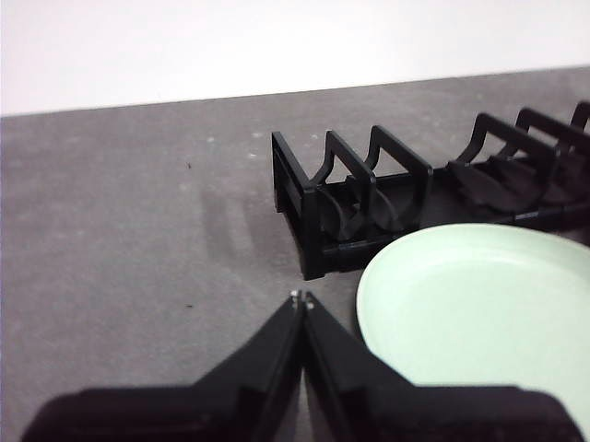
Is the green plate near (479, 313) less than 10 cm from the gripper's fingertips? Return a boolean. false
